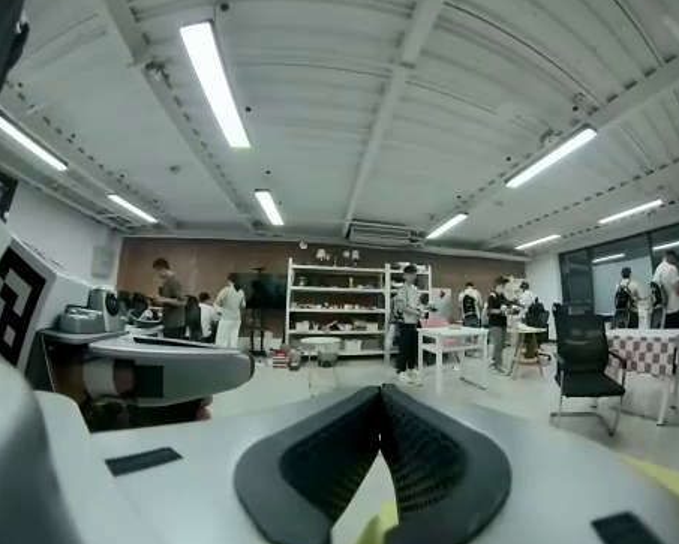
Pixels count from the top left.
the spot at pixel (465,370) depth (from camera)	3021 mm
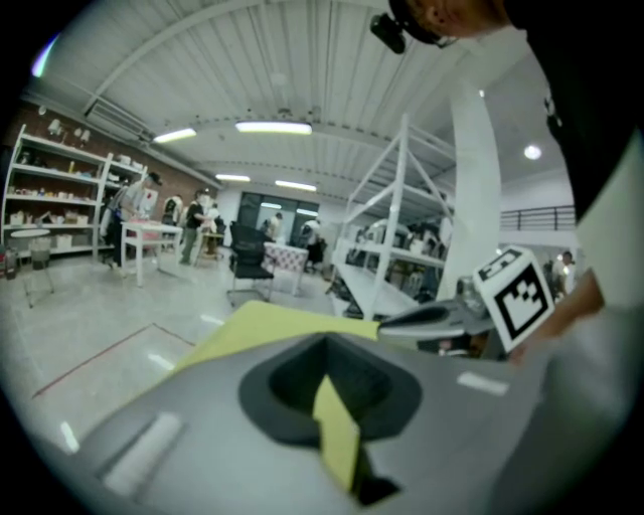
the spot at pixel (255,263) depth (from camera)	2082 mm
